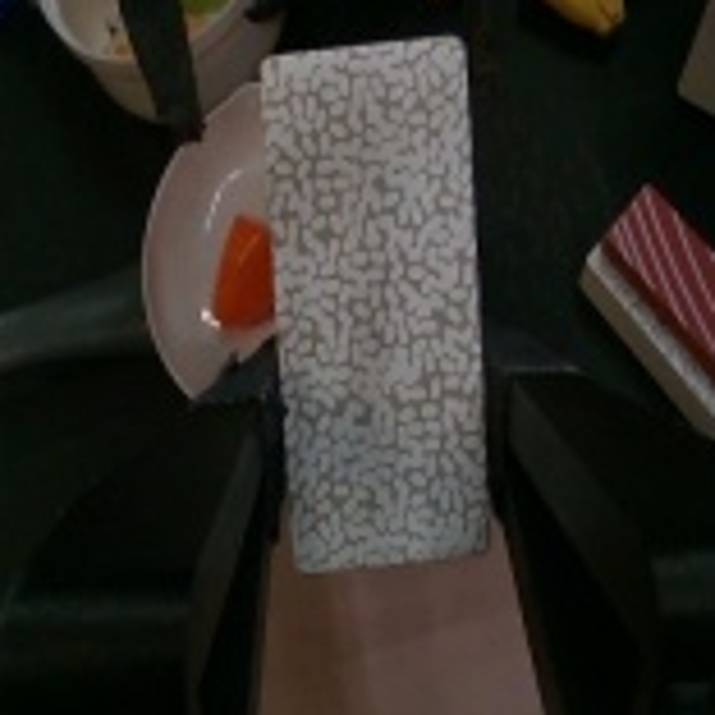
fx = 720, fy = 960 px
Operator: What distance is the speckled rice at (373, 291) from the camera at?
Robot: ~0.123 meters
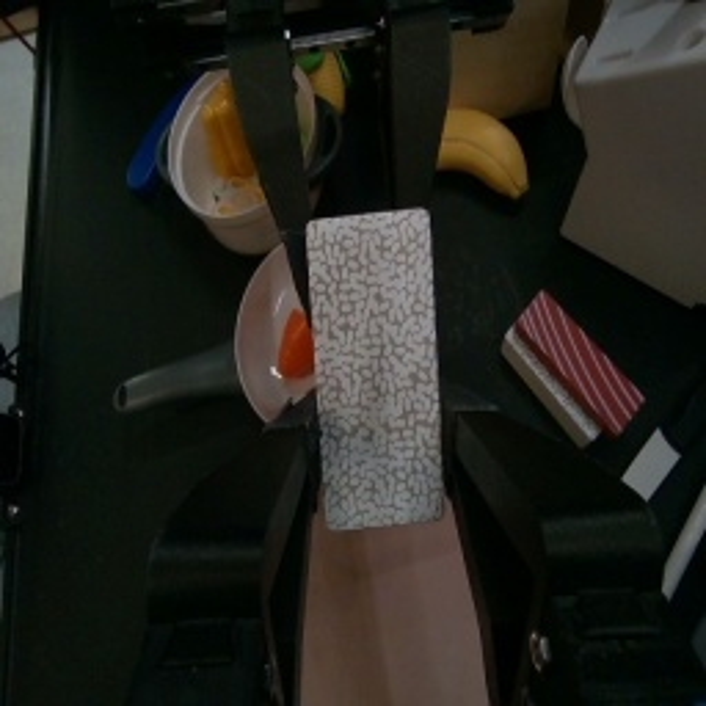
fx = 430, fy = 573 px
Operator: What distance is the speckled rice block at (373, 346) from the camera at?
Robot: ~0.125 meters
